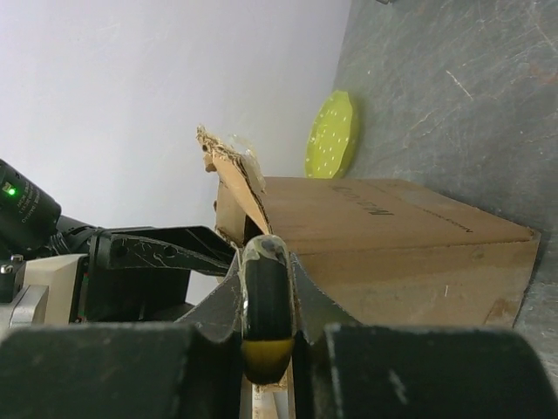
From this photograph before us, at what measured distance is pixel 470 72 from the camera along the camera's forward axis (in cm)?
36.6

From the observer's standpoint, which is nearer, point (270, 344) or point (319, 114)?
point (270, 344)

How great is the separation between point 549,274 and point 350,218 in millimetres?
161

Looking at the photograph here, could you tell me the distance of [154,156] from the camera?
2.366 feet

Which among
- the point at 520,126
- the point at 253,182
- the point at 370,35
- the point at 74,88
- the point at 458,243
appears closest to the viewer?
the point at 253,182

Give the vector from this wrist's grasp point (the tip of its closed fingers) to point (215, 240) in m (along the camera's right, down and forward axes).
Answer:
(-0.050, 0.005, 0.139)

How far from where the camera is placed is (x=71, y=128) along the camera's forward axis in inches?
26.55

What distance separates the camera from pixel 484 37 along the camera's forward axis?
0.356 m

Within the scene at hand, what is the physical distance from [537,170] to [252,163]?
242mm

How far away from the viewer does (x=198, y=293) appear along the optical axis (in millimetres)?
793

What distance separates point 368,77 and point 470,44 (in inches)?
8.74

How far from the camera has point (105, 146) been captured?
695 millimetres

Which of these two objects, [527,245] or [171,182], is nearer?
[527,245]

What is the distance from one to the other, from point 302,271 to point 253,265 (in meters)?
0.037

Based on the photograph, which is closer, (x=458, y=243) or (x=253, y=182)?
(x=253, y=182)

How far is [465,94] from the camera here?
367 millimetres

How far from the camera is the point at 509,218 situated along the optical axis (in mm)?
296

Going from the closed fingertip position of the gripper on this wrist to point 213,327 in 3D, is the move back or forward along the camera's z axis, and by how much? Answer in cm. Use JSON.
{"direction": "back", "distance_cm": 7.8}

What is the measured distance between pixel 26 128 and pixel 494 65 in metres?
0.773

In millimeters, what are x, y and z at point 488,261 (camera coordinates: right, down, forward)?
(153, 37, 244)

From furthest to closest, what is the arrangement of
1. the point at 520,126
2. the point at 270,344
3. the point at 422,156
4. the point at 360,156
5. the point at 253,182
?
the point at 360,156 > the point at 422,156 > the point at 520,126 > the point at 253,182 > the point at 270,344

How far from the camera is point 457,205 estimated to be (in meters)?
0.312

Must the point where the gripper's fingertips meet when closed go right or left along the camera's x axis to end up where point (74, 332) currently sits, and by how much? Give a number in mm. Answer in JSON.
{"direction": "left", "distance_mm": 18}

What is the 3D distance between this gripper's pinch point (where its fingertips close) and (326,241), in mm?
62

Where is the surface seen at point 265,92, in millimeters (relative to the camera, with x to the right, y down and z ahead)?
(-27, -261, 758)

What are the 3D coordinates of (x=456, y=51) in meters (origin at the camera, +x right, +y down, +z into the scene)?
(0.208, -0.184, 0.392)

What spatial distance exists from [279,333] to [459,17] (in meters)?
0.462
